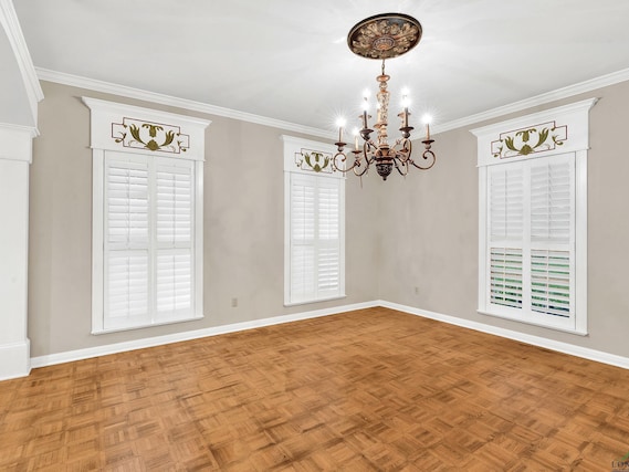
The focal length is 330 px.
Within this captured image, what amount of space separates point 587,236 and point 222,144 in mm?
4357

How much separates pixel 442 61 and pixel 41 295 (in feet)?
14.7

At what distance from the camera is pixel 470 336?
14.0 ft

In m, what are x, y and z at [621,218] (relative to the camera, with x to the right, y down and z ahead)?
(3.10, -0.18, 3.39)

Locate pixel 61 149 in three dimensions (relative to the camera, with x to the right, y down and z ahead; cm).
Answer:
(-260, -89, 337)

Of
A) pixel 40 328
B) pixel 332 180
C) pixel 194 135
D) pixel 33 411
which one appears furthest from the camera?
pixel 332 180

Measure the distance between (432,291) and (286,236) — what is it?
2.40 meters

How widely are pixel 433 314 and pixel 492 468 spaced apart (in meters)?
3.32

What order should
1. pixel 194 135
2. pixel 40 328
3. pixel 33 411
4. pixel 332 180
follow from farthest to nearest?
pixel 332 180, pixel 194 135, pixel 40 328, pixel 33 411

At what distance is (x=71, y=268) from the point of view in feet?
11.2

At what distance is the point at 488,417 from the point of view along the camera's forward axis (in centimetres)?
240

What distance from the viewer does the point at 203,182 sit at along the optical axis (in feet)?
13.6

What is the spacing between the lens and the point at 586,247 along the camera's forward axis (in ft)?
11.8

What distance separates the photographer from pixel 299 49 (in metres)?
2.87

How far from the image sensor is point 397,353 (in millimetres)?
3671

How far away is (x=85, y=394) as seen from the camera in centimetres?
270

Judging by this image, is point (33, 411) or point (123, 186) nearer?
point (33, 411)

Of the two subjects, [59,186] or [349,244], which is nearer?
[59,186]

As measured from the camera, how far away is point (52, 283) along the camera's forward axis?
3.32m

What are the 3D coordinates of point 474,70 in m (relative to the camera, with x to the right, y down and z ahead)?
(1.57, -1.63, 3.27)

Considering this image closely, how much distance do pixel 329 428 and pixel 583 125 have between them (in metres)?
3.98

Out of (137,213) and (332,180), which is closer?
(137,213)

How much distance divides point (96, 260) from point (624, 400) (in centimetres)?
496
